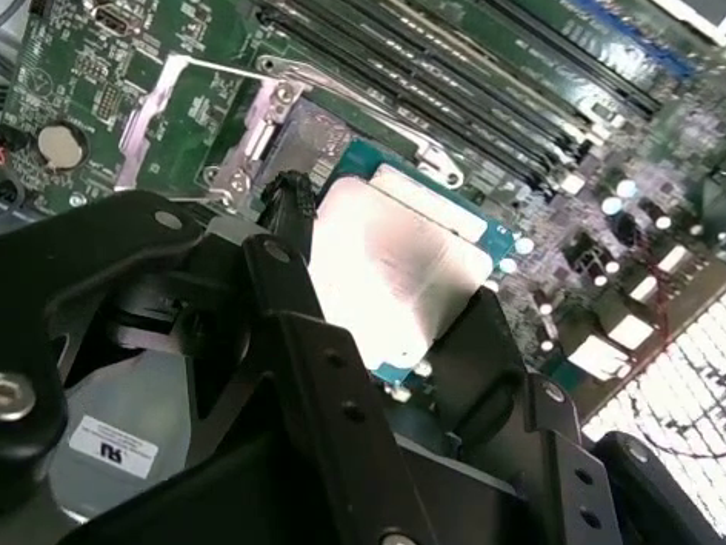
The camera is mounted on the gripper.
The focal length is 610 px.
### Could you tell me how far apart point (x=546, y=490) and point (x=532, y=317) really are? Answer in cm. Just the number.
23.3

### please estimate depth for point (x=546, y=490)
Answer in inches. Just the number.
3.5

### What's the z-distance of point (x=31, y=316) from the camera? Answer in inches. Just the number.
2.9

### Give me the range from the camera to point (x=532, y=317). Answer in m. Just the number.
0.315

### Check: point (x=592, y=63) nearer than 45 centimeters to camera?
yes

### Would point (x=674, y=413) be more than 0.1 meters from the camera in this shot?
yes

